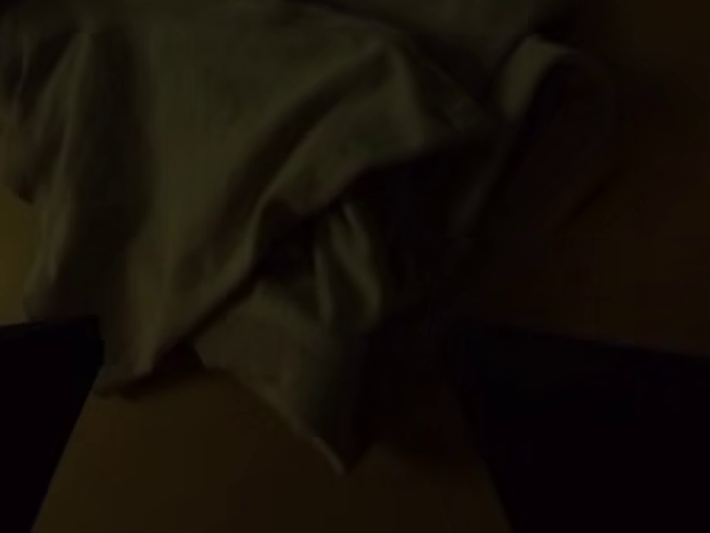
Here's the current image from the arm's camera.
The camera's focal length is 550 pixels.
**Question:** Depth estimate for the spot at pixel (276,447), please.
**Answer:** About 0.206 m

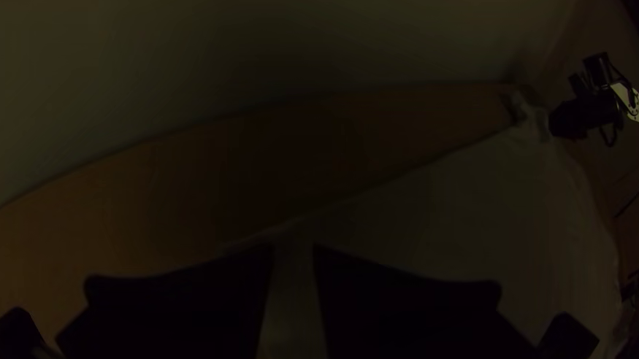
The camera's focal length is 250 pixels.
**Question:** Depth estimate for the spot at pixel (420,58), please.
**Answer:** About 0.260 m

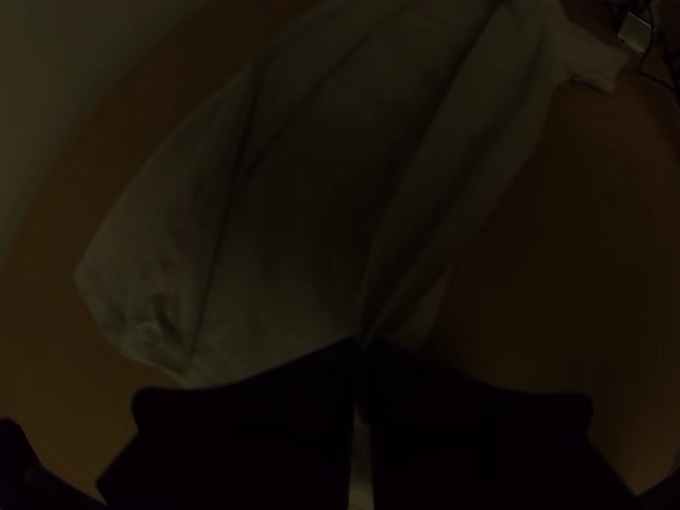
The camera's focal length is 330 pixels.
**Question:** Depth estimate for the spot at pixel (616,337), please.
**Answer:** About 0.153 m

